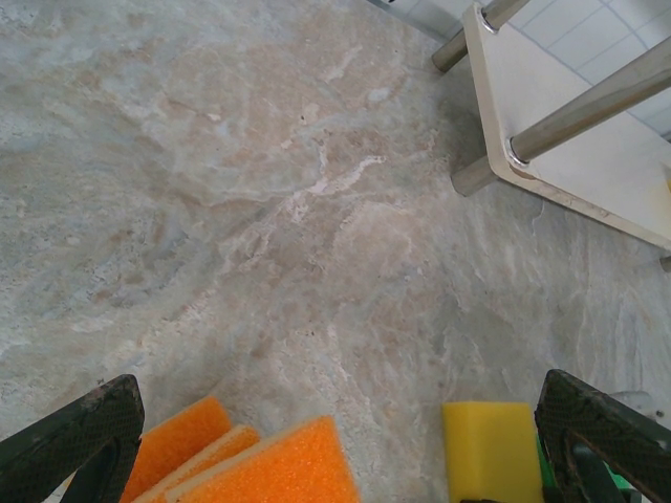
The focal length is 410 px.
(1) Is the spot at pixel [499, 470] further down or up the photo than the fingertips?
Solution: down
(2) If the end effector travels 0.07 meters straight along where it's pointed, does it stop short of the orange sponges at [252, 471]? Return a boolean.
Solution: false
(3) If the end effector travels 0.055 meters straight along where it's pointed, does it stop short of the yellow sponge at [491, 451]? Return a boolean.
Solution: true
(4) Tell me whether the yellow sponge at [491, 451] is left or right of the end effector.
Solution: right
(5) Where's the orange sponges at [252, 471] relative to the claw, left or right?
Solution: left
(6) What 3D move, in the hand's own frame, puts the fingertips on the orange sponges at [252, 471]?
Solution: left by 0.033 meters, down by 0.073 meters, forward by 0.031 meters
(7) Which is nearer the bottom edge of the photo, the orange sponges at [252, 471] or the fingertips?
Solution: the orange sponges at [252, 471]
